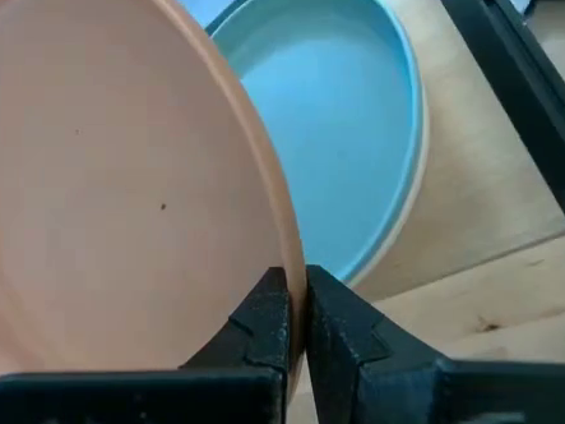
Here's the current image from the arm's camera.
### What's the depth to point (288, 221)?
I'd estimate 9.5 centimetres.

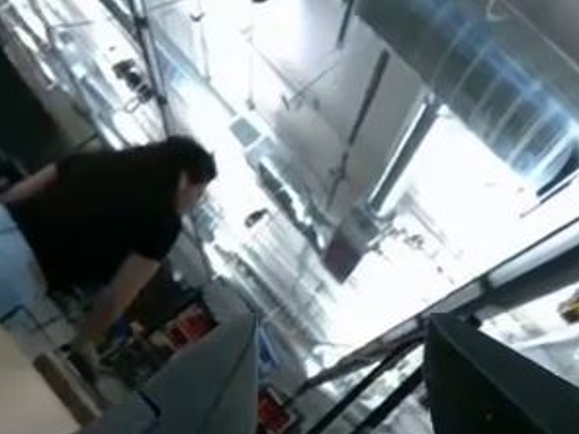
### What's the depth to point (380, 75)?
I'd estimate 363.5 centimetres.

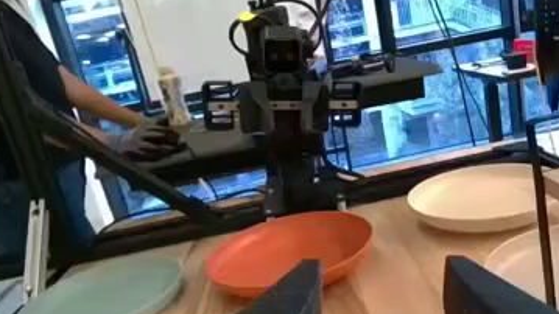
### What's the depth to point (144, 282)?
I'd estimate 65.2 centimetres.

